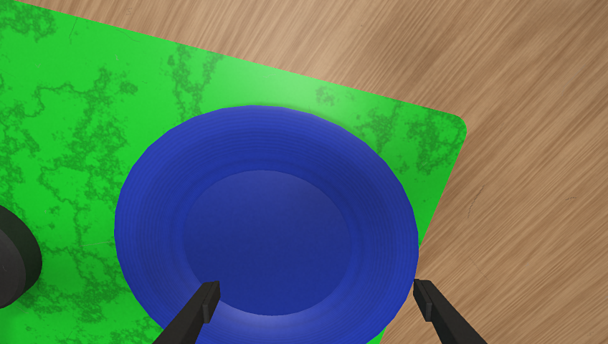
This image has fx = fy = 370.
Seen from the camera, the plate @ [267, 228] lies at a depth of 0.265 m.
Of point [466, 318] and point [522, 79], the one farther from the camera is point [466, 318].
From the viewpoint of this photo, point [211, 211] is 0.262 m away.
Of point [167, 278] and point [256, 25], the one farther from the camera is point [167, 278].
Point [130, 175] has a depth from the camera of 0.245 m.
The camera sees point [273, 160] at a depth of 0.244 m.
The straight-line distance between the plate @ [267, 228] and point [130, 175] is 0.098 m.
